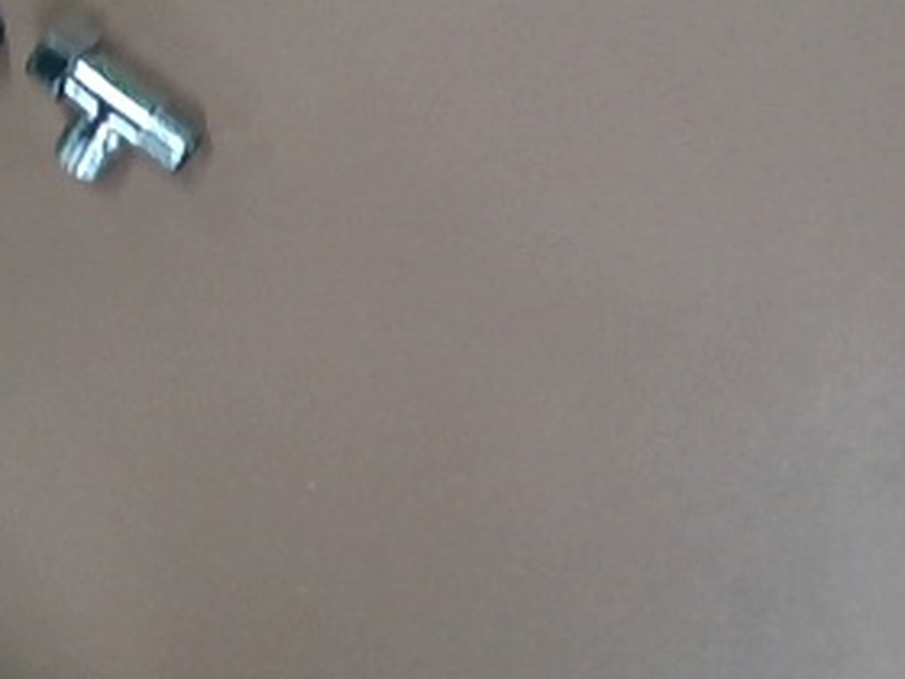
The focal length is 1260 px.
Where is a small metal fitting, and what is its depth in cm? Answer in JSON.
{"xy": [127, 111], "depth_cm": 40.7}
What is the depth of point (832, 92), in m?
0.404
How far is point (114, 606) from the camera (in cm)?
47.6
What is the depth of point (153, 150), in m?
0.413
